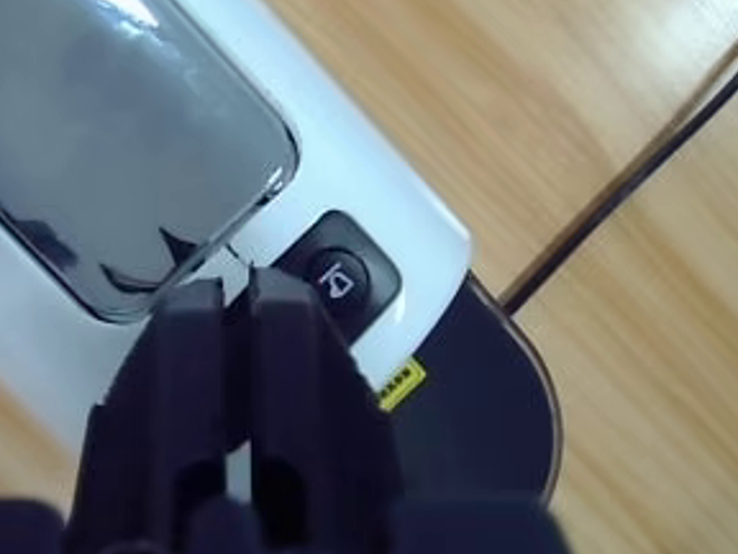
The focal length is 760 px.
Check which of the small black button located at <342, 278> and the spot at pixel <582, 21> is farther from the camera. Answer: spot at pixel <582, 21>
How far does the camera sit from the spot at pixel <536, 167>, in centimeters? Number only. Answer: 40.5
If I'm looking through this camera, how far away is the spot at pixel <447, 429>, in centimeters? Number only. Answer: 20.1
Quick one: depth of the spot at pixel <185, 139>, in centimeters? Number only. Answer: 13.3
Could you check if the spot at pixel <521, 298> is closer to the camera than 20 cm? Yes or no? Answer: No.
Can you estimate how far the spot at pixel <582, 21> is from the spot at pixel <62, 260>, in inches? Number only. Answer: 13.9
